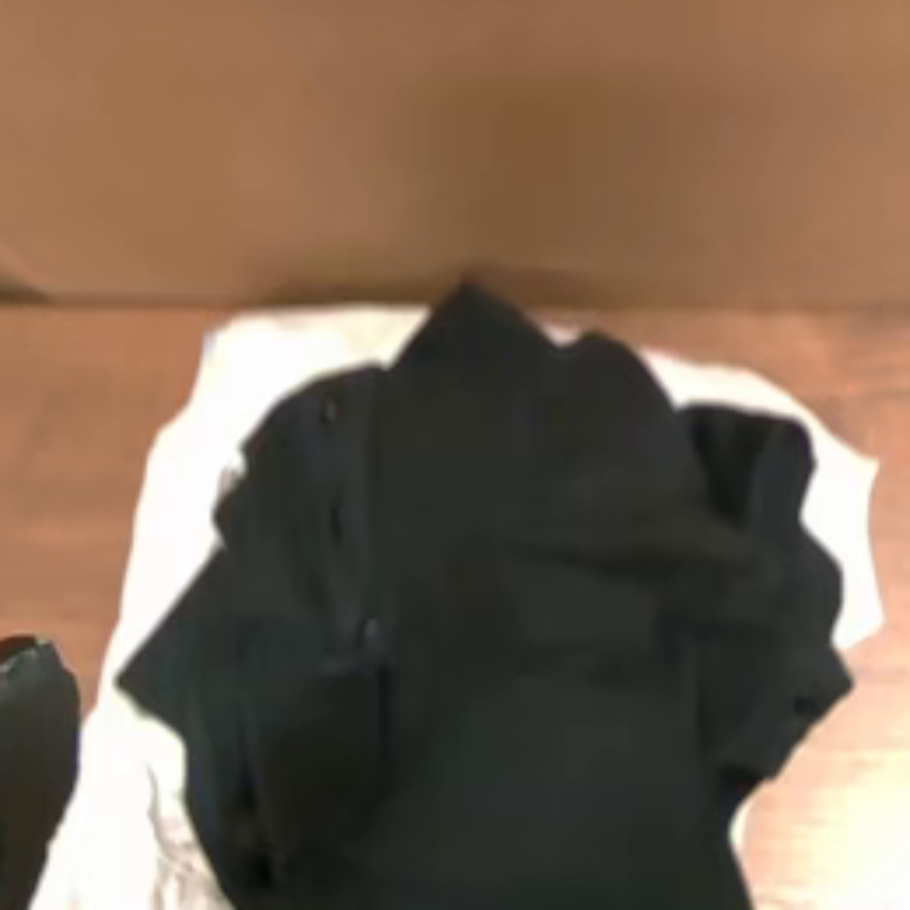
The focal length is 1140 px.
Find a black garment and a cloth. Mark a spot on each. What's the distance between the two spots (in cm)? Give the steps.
Black garment: at (488, 666), depth: about 33.8 cm
Cloth: at (127, 869), depth: about 35.4 cm
Gap in the image plane: about 13.5 cm
Depth gap = 35.4 - 33.8 = 1.6 cm
Distance = sqrt(gap in the image plane^2 + depth gap^2) = sqrt(13.5^2 + 1.6^2) = 13.6 cm
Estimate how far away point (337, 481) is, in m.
0.38
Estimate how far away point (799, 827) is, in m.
0.44
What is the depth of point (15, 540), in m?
0.51
